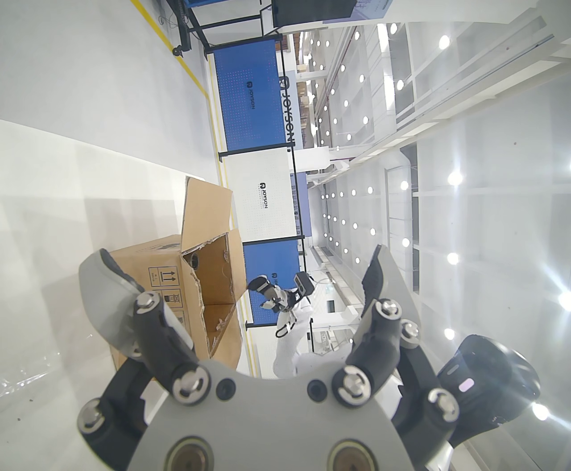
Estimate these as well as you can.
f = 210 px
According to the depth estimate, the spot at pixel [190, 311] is 0.35m from the camera.
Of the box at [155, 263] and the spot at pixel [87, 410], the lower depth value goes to the spot at pixel [87, 410].
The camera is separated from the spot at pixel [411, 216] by 4.64m.
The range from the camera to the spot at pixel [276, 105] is 2.99m.
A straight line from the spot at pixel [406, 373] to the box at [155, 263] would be 0.35m long.
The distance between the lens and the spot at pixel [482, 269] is 3.29m.
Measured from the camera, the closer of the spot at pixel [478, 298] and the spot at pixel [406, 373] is the spot at pixel [406, 373].
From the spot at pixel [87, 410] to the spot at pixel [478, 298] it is 4.96m.
